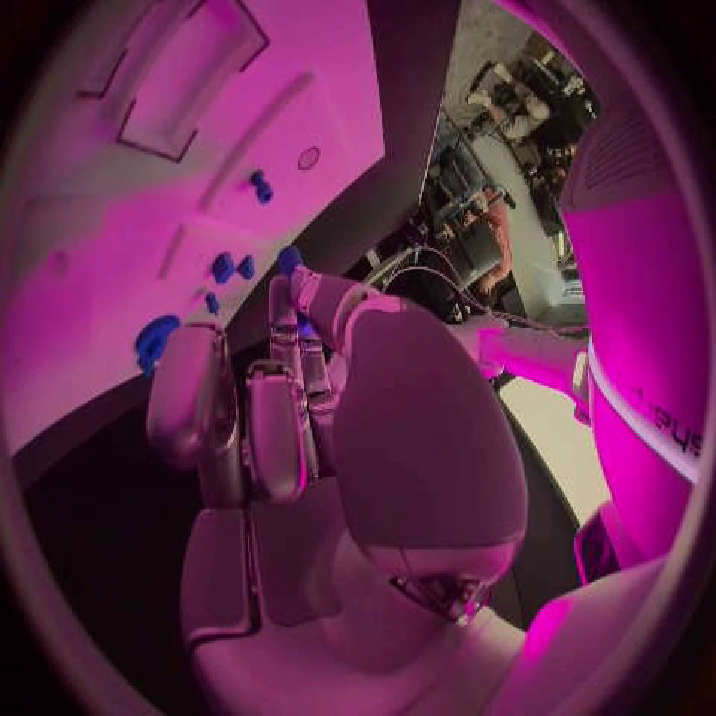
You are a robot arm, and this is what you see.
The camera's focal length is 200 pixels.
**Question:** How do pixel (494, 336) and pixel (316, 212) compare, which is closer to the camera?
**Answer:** Pixel (316, 212).

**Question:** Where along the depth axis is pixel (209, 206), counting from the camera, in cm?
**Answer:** Around 11.8 centimeters.

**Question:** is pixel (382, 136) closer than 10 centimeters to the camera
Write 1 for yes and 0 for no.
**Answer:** 0

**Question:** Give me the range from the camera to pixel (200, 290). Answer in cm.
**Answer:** Around 19.2 centimeters.

